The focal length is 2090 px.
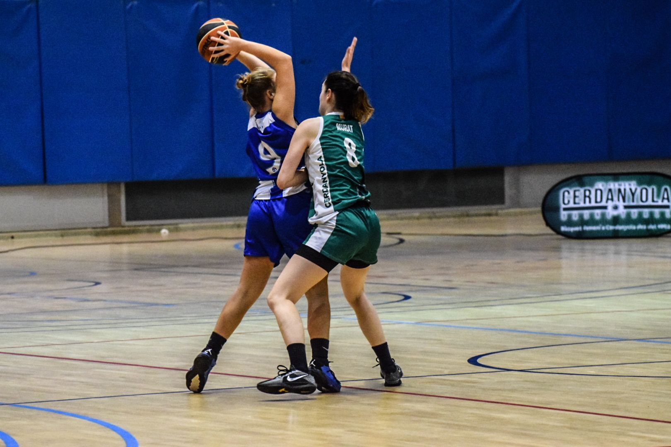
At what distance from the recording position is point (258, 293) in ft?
37.9

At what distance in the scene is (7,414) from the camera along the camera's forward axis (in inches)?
398

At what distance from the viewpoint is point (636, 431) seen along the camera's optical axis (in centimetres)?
894

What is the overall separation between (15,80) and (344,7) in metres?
7.52

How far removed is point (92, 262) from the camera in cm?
2790

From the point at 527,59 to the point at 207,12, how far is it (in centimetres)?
796

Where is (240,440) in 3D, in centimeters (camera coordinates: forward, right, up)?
(886, -41, -92)

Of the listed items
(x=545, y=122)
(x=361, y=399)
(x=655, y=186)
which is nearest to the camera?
(x=361, y=399)

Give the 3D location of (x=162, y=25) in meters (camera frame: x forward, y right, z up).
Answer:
(37.86, -3.14, 3.59)

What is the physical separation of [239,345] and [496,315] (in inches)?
127

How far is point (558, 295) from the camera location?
19261mm

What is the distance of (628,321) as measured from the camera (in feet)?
52.3

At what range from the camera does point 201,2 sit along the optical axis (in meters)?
38.3

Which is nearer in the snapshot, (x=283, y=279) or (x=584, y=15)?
(x=283, y=279)

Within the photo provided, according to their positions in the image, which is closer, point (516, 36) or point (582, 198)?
point (582, 198)

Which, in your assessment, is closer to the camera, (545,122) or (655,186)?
(655,186)

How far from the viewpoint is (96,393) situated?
1108 centimetres

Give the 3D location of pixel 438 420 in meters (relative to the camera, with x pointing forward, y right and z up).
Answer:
(9.53, 0.47, -0.90)

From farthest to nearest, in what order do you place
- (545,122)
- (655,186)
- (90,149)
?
(545,122)
(90,149)
(655,186)

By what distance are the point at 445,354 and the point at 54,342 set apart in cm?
314

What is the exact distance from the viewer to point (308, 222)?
11.1 m

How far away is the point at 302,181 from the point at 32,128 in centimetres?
2583

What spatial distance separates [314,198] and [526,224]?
26548 mm
